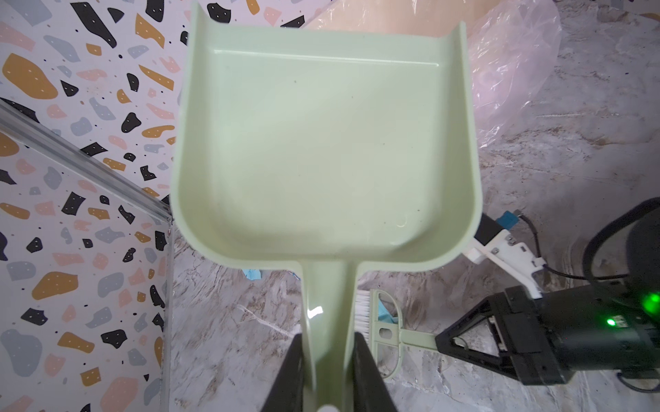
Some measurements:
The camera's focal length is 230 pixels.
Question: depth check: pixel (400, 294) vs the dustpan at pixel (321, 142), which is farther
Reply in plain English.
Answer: Out of pixel (400, 294) and the dustpan at pixel (321, 142), the one further from the camera is pixel (400, 294).

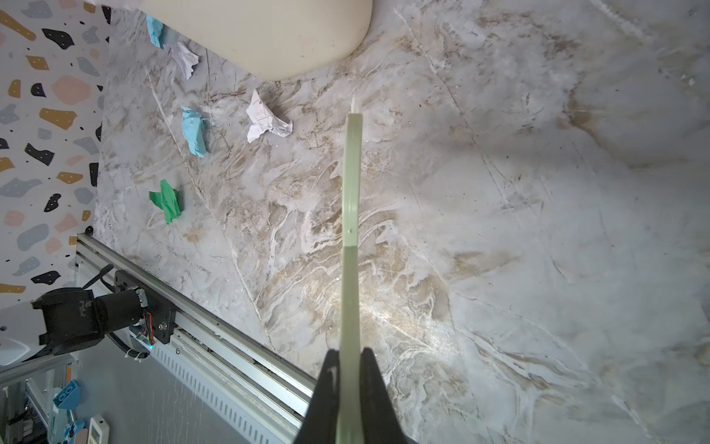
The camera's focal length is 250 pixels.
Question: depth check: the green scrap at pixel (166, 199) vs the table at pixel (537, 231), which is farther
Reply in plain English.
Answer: Out of the green scrap at pixel (166, 199) and the table at pixel (537, 231), the one further from the camera is the green scrap.

